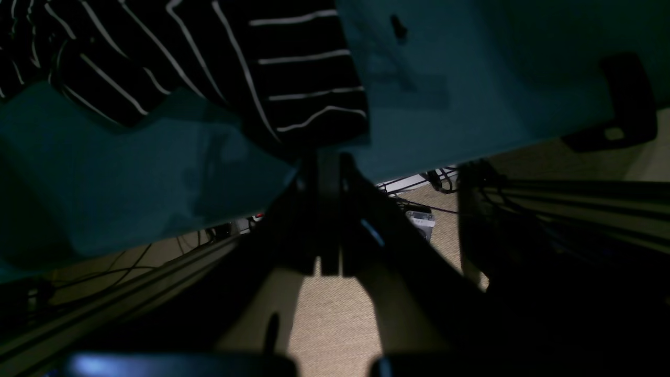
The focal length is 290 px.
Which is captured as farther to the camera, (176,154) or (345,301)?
(345,301)

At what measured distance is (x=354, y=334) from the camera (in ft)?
3.460

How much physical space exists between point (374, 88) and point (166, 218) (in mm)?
206

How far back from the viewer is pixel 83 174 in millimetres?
255

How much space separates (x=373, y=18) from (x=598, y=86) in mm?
169

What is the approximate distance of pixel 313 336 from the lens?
1059 mm

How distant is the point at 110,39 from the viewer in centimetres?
23.0

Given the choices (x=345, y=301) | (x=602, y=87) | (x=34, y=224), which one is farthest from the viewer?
(x=345, y=301)

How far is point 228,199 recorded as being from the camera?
0.792 feet

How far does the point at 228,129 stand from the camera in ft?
0.783

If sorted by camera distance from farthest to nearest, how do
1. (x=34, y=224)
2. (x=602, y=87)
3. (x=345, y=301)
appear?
(x=345, y=301) → (x=34, y=224) → (x=602, y=87)

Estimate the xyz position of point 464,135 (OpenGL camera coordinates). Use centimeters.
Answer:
(9.7, 4.0, -21.5)

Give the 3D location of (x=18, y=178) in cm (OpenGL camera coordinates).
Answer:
(-29.5, 1.0, -26.2)

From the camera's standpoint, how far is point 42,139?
0.845 feet

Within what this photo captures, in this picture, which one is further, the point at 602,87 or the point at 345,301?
the point at 345,301

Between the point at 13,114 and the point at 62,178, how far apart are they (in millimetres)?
78

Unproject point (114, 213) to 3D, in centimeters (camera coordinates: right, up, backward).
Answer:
(-19.6, -2.2, -25.3)

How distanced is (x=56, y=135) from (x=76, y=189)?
0.052 metres

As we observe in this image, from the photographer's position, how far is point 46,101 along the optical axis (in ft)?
0.837

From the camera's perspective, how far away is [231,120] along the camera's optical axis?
0.238 metres

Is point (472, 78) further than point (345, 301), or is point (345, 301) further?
point (345, 301)

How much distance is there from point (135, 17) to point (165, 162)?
11.5cm

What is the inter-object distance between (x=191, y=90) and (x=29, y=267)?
0.773 feet
